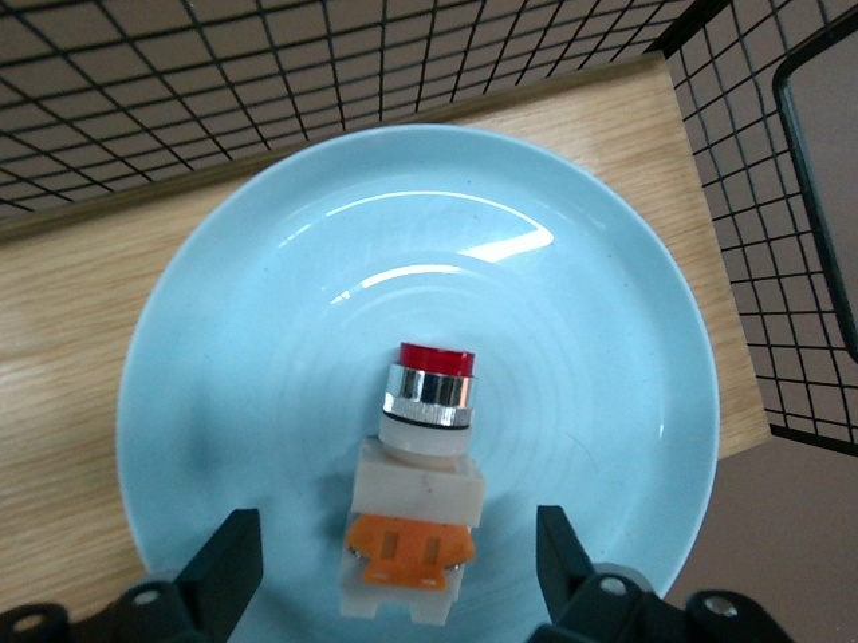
Only counting the approach direction, the plate at (445, 235) is forward of the fingertip plane by 11 mm.
The gap from the gripper tips to the red button at (421, 358) is around 57 mm.
Aiming the tool tip at the plate at (445, 235) without moving forward requires 14 mm to the right and 91 mm up.
